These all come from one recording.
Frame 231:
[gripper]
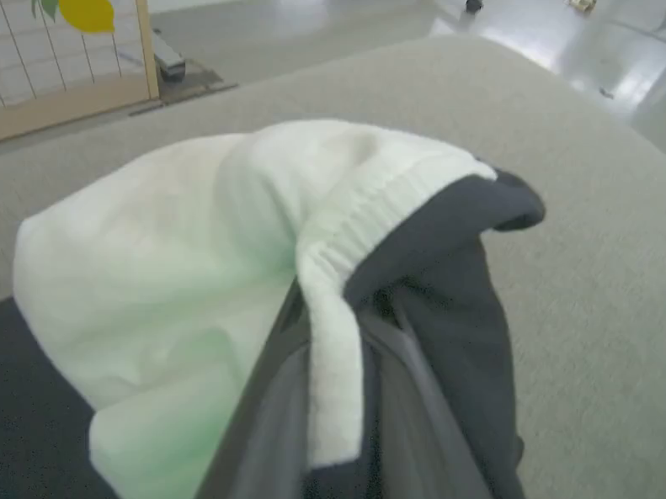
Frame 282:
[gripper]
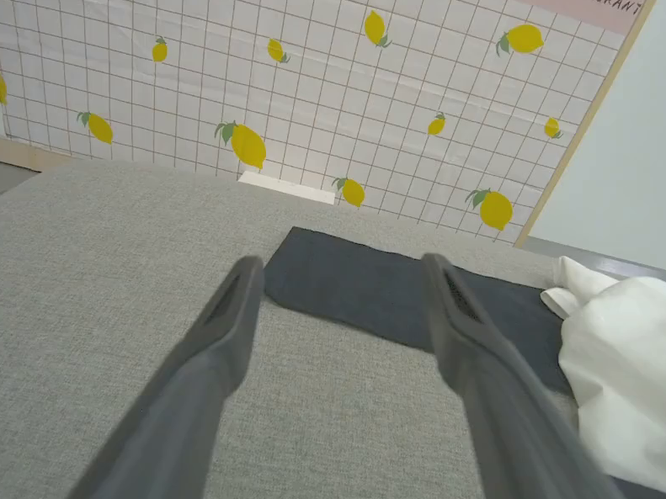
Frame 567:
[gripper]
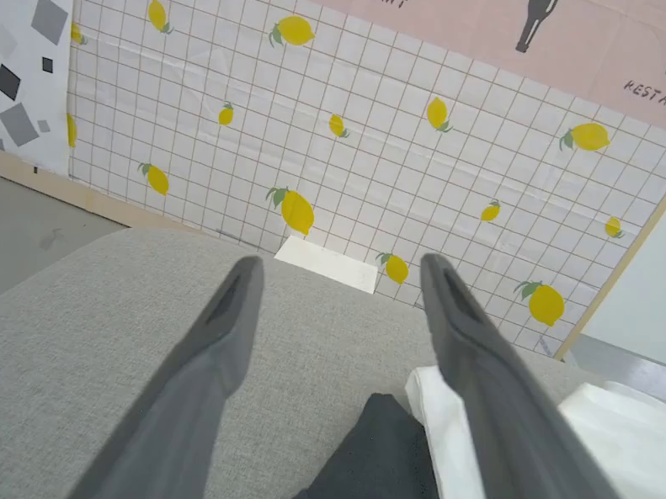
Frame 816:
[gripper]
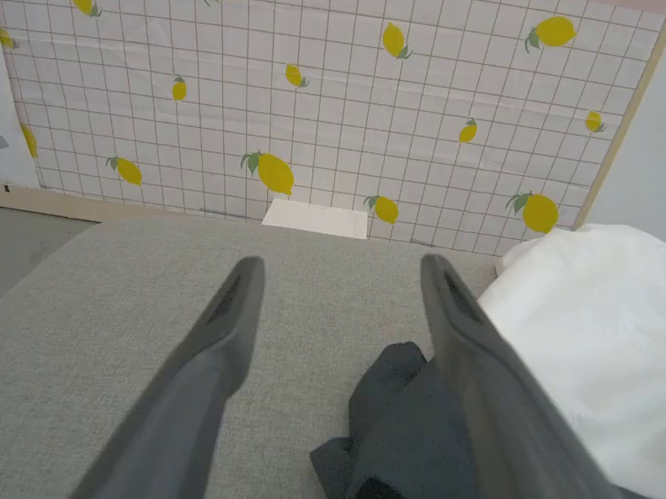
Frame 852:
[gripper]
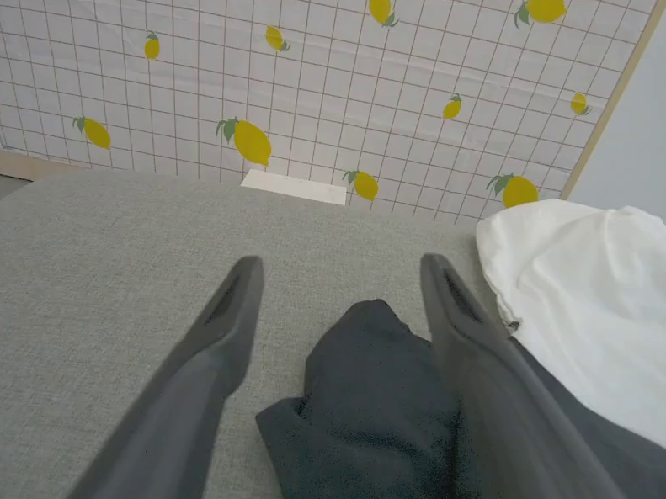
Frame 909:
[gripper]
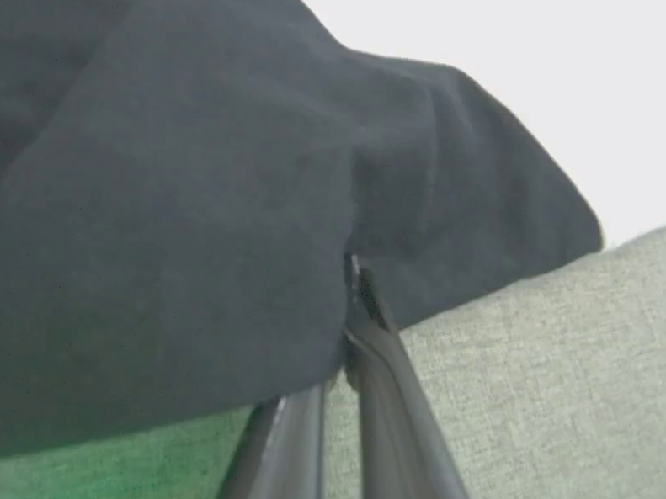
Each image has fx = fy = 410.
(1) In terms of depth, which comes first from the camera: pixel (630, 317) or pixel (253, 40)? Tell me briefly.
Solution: Pixel (253, 40), I think.
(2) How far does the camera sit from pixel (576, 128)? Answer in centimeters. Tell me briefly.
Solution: Approximately 18.6 cm.
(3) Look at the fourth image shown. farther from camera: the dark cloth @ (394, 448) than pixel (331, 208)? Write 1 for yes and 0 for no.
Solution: 0
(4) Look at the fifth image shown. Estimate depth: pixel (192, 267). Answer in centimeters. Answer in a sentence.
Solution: Pixel (192, 267) sits about 27.6 cm away.
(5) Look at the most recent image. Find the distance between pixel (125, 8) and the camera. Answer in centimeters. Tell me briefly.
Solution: 12.8 cm or so.
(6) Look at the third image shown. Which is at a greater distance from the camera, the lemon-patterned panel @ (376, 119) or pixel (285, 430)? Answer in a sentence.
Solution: The more distant is the lemon-patterned panel @ (376, 119).
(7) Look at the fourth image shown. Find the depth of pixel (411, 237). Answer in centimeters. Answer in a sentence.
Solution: I'd estimate 96.3 cm.
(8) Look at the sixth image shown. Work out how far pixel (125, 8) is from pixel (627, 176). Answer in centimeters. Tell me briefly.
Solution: Roughly 20.9 cm in a straight line.
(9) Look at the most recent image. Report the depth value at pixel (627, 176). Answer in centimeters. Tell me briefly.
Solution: 18.2 cm, roughly.
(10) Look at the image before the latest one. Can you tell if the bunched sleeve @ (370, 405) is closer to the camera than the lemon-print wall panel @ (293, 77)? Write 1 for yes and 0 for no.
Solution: 1
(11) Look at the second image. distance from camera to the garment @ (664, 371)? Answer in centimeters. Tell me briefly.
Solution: About 25.5 cm.
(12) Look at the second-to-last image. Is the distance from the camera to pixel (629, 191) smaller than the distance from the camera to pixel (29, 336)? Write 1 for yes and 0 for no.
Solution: 0
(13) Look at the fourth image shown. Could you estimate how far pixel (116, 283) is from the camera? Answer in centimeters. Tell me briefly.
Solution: Maybe 32.3 cm.
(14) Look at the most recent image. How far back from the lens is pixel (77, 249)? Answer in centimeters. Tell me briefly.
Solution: Approximately 9.3 cm.
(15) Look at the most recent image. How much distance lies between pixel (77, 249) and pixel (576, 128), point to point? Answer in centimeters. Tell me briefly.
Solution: Estimated: 20.0 cm.
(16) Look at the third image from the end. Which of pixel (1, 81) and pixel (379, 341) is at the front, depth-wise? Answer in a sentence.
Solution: Pixel (379, 341) is nearer the lens.
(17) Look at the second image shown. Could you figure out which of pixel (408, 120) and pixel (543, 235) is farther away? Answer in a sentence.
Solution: Pixel (543, 235) is further away.
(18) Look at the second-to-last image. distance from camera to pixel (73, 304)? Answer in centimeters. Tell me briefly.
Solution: Close to 23.3 cm.
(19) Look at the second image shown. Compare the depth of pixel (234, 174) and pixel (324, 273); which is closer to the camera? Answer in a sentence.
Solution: It's pixel (324, 273).
